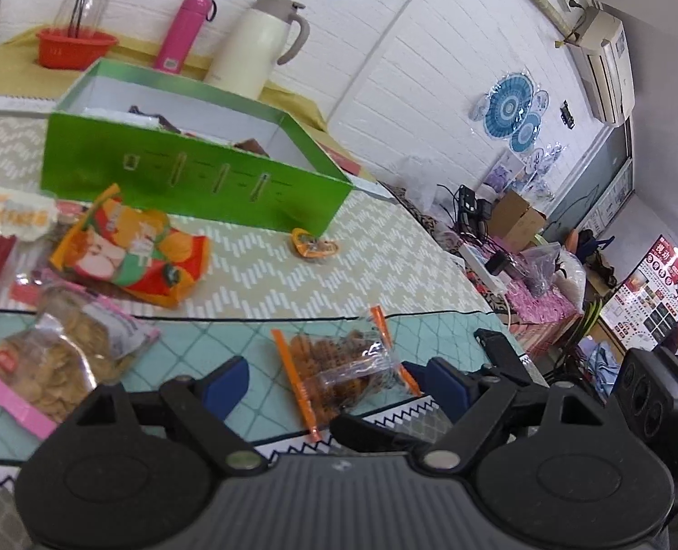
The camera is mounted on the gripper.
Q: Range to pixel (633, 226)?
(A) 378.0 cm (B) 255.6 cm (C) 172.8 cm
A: (B)
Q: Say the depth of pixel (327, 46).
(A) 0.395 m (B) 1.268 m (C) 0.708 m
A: (C)
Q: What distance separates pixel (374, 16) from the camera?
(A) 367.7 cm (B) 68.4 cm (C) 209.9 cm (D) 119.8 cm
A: (B)
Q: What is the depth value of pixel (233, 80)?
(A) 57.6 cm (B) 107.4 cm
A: (A)
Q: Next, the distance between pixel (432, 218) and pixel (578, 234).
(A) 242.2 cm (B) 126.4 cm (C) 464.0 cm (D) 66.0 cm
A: (A)
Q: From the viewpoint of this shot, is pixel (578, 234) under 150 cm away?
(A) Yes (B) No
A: (B)
